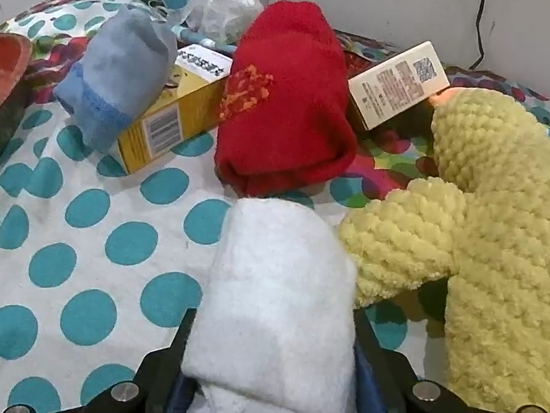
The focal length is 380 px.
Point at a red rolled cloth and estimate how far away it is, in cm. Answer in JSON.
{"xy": [289, 115], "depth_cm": 15.0}
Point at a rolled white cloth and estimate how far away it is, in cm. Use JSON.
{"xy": [277, 329], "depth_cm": 8.0}
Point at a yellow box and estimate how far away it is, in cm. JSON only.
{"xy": [167, 115], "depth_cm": 17.9}
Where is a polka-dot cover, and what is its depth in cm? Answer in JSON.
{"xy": [33, 298], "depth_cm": 13.3}
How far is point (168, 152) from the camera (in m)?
0.195
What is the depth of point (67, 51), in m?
0.275
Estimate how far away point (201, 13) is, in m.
0.254
